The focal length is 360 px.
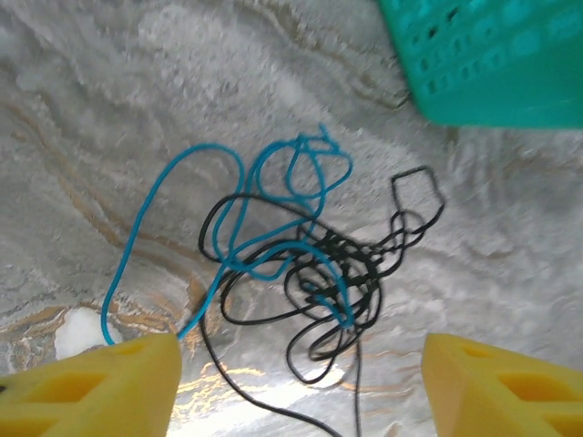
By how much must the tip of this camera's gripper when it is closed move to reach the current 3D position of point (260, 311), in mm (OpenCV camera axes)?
(-17, 5, 62)

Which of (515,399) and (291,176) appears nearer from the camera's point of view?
(515,399)

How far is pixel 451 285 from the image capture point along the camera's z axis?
0.645ft

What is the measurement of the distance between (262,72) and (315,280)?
95 mm

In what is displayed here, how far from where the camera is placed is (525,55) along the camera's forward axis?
0.374 feet

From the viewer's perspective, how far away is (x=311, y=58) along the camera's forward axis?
16.5cm

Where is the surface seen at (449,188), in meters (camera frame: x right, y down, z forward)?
(0.085, -0.017, 0.197)

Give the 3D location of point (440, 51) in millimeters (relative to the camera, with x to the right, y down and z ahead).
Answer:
(61, -71, 149)

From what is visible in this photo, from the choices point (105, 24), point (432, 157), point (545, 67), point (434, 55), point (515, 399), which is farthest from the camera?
point (432, 157)

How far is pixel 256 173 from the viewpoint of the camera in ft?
0.505

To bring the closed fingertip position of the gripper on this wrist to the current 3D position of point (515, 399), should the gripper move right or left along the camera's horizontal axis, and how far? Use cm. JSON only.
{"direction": "right", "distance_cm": 3.6}

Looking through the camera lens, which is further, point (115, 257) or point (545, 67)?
point (115, 257)

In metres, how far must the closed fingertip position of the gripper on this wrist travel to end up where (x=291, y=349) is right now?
0.071

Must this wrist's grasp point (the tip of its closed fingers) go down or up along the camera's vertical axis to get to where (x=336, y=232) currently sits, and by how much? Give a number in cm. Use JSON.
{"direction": "up", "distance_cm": 2.9}

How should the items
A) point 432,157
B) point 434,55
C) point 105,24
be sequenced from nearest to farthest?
1. point 105,24
2. point 434,55
3. point 432,157

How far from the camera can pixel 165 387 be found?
0.085 m

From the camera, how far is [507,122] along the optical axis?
0.468ft

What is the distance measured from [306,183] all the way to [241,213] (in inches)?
1.30

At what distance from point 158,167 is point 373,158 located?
10.1 cm

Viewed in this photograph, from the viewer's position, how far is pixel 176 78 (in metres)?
0.142

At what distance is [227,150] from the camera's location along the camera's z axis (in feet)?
0.482

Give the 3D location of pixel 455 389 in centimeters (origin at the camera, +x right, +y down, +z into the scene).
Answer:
(3.4, 3.7, 7.6)

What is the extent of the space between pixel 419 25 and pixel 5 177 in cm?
17.1

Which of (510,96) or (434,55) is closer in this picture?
(510,96)

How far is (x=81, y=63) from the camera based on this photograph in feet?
0.424

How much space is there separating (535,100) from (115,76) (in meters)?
0.151

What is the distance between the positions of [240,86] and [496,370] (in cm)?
13.5
